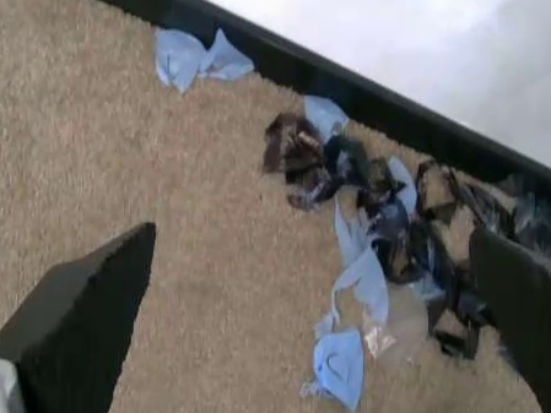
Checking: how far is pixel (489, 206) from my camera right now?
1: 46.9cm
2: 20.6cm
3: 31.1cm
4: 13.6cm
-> 1
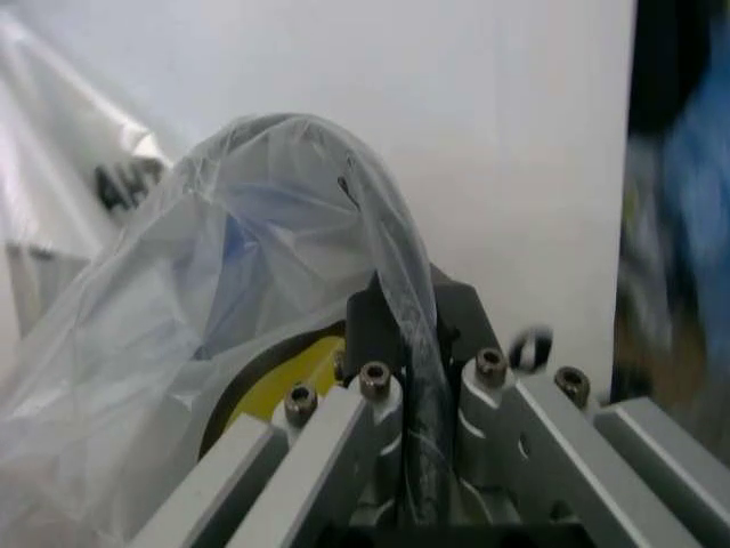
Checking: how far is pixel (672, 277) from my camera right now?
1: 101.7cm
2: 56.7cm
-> 2
